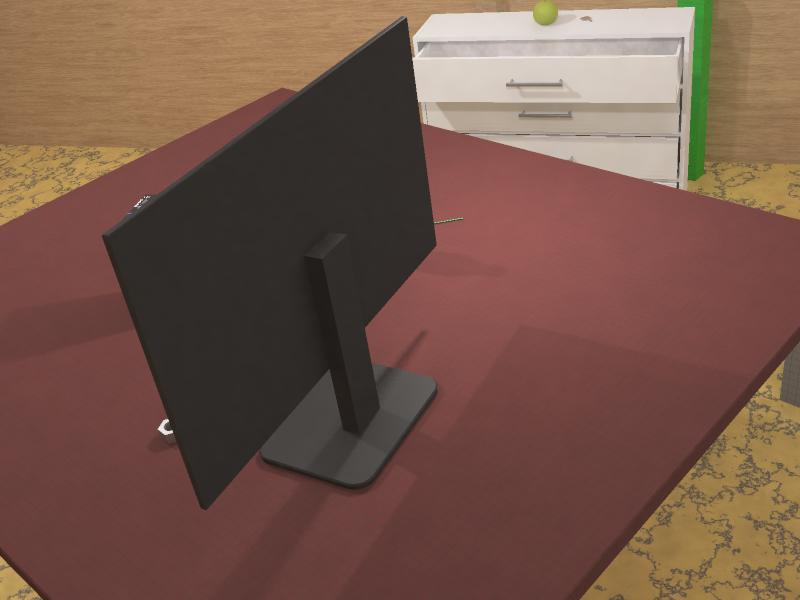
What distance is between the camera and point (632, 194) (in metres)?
1.648

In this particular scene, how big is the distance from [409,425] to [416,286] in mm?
337

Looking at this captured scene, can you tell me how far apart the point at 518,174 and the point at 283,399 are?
2.751 ft

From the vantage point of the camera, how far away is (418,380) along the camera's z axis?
1.291 m

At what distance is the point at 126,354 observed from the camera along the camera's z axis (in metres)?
1.453

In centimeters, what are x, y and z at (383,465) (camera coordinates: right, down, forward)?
(-2.1, 20.6, 117.0)

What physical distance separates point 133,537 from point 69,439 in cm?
23.6

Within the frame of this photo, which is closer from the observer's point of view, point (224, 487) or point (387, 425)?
point (224, 487)

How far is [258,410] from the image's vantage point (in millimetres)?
1053

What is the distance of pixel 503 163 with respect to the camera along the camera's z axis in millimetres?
1811

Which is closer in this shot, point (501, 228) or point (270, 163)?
point (270, 163)

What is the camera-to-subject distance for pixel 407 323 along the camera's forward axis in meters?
1.421

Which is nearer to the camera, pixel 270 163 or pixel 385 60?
pixel 270 163

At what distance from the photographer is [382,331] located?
4.636 feet

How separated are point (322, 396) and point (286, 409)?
0.620ft

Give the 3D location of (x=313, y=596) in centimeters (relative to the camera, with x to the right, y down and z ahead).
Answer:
(-9.4, 32.4, 102.7)

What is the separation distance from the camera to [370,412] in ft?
4.045

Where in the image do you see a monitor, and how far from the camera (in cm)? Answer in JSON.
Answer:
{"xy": [284, 280], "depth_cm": 105.4}
